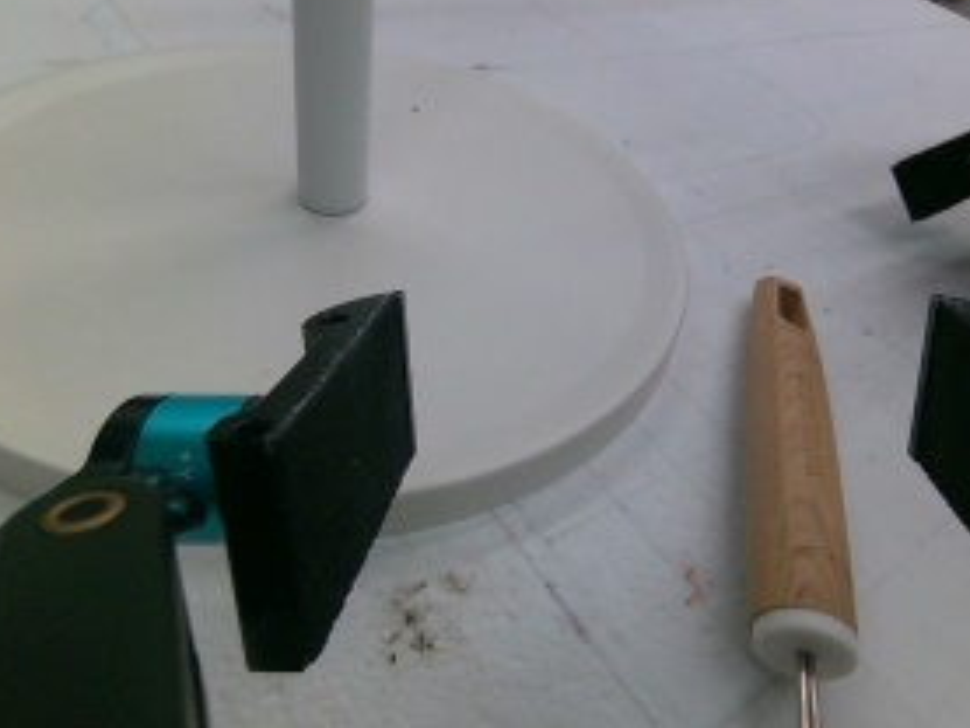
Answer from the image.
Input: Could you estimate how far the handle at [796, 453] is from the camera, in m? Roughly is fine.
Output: The handle at [796, 453] sits about 0.17 metres away.
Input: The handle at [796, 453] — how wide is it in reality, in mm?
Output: roughly 19 millimetres
